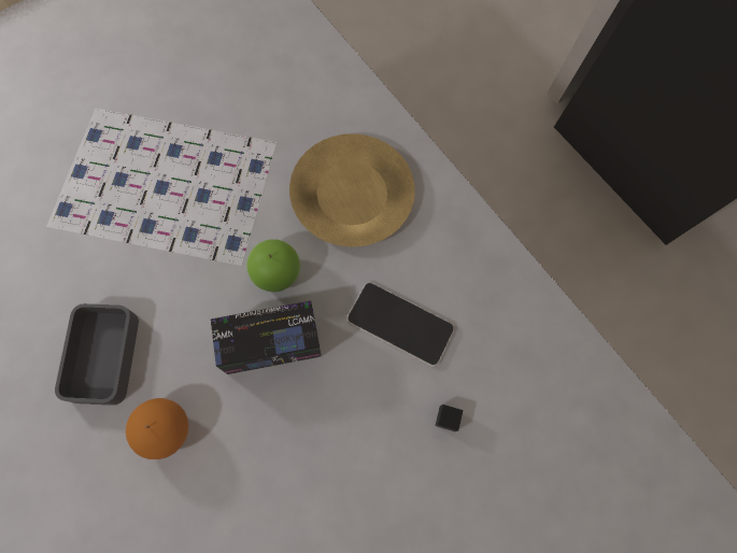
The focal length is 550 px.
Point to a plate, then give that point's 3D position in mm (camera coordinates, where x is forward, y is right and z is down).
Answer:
(352, 189), at (833, -25, -131)

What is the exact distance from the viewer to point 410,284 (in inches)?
31.25

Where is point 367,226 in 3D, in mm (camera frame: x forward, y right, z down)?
(812, -2, -74)

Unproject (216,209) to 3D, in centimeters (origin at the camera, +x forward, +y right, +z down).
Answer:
(81.8, -22.8, -10.1)

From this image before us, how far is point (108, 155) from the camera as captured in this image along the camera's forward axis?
0.84m

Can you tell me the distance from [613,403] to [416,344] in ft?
0.91

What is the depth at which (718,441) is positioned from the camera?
148.4 cm

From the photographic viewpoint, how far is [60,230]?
797mm

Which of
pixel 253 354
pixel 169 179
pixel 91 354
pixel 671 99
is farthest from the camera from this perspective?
pixel 671 99

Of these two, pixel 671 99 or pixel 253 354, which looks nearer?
pixel 253 354

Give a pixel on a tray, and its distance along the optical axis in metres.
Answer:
(97, 355), 0.739 metres

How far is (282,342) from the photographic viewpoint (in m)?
0.69

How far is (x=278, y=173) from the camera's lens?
2.760 ft

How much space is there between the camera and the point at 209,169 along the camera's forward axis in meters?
0.84

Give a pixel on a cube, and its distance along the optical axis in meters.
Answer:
(449,417), 0.710 meters

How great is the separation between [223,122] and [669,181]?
1219 millimetres

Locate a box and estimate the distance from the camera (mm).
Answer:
[265,338], 688 mm

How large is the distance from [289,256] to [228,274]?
4.37 inches

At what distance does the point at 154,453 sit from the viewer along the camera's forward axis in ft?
2.14

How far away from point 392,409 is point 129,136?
1.901ft

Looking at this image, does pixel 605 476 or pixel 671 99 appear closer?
pixel 605 476
